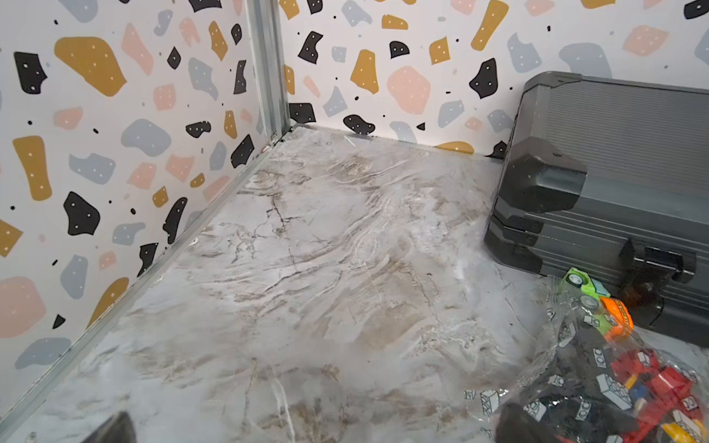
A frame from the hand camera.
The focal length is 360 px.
Input: The point at (329, 422) to the point at (651, 300), how far in cm? Round it. Say it as you would aloud.
Output: Twenty-four centimetres
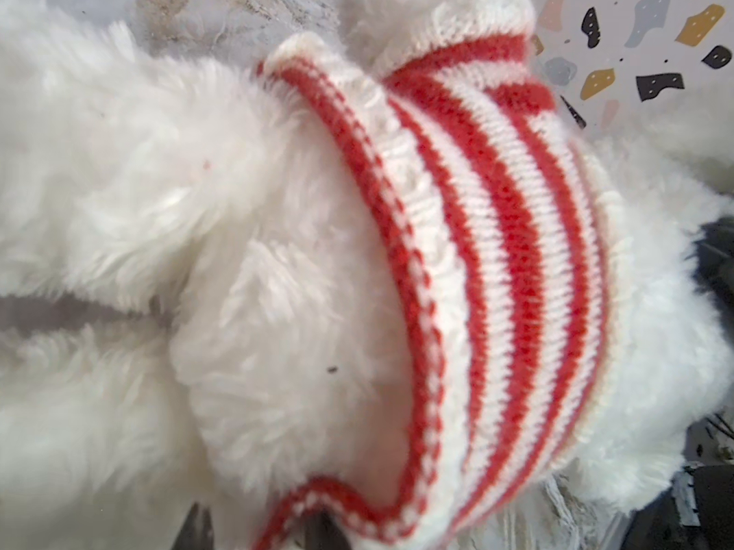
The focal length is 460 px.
Input: The point at (674, 418) to the point at (421, 243), how far in cm? Round it. Say it as you would aloud.
Output: Fourteen centimetres
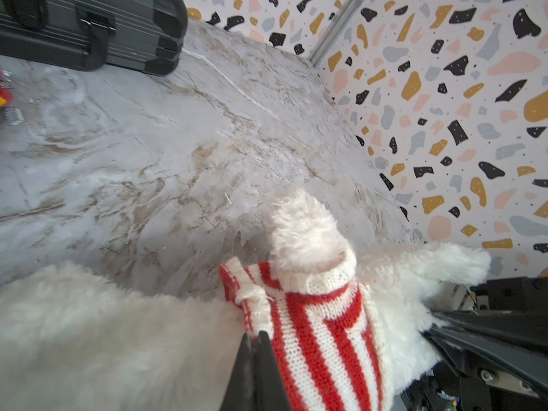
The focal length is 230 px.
Input: The point at (199, 131) to the point at (75, 257), how far in cm? Round it. Say it as you would aloud.
Output: Twenty-two centimetres
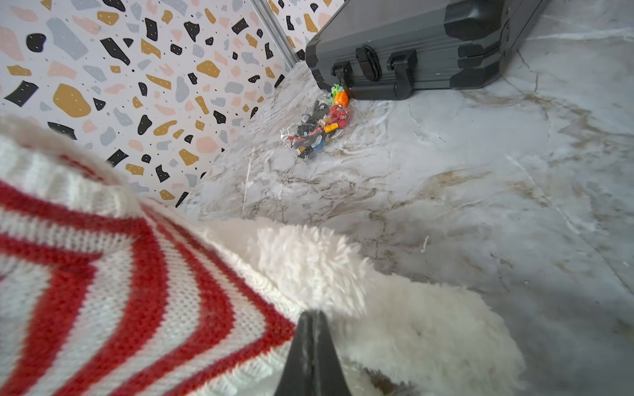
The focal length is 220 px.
Input: The point at (435, 233) to the point at (439, 57), how far in cm? Round it. Say it as you would aloud.
Output: Twenty-one centimetres
